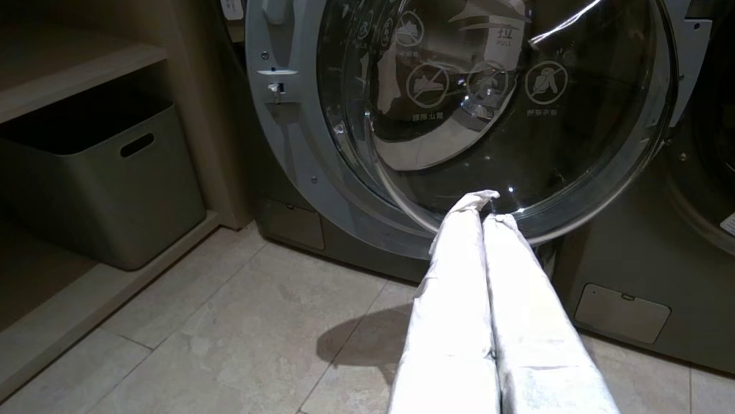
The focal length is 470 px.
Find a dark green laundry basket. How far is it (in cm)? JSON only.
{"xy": [82, 164], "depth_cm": 85.1}
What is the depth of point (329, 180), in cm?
59.3
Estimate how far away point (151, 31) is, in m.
0.919
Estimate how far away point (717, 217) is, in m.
0.771
